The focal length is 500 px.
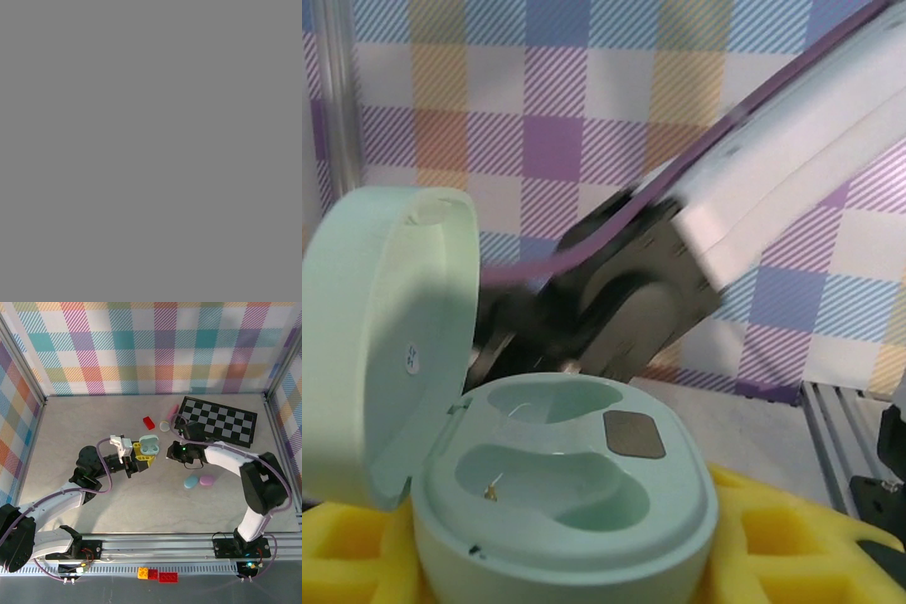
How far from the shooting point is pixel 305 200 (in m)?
0.707

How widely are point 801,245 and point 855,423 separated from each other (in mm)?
238

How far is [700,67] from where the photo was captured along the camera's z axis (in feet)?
2.099

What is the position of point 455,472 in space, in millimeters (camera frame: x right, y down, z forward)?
(-20, 23, 64)

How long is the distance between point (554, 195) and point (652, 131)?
0.166 meters

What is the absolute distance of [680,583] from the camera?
0.056m

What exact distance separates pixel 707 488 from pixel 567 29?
0.703 meters

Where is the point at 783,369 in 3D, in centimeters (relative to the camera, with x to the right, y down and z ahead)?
(26.1, 9.9, 74.6)

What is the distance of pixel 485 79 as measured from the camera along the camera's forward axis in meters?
0.691

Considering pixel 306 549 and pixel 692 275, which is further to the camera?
pixel 692 275

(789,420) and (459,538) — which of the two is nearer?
(459,538)

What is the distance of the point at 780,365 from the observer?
0.746 m

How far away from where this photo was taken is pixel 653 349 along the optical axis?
22.7 centimetres

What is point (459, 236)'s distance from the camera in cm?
8.7

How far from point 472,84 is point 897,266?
0.629 meters

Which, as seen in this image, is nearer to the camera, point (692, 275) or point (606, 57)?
point (692, 275)

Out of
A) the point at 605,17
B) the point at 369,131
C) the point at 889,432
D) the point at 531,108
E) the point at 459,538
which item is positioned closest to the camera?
the point at 459,538

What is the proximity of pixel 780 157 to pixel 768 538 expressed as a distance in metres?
0.194

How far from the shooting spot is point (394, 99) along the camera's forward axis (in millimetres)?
722

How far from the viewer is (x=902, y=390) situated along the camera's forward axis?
0.393 m

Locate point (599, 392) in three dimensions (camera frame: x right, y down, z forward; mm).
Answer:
(-1, 17, 93)

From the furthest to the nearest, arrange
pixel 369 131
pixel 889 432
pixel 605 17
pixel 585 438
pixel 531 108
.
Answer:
pixel 369 131 > pixel 531 108 > pixel 605 17 > pixel 889 432 > pixel 585 438

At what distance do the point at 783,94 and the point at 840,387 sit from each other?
23.58 inches
